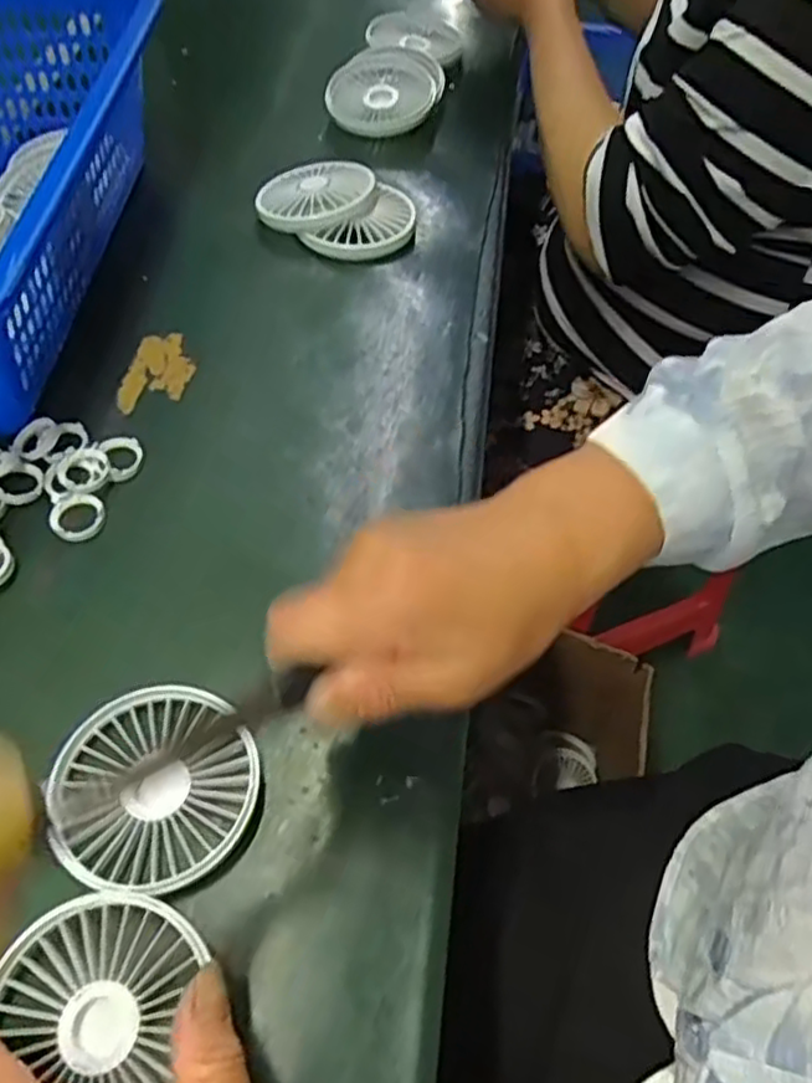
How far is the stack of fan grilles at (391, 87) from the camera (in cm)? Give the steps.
Edge pixels: (324, 92), (443, 92)
True span ≈ 9.3 cm
Span in the image = 443 - 324 = 119 px
Focal length ≈ 780 px
Depth = focal length * true span / span in the image = 780 * 9.3 / 119 = 61.0 cm
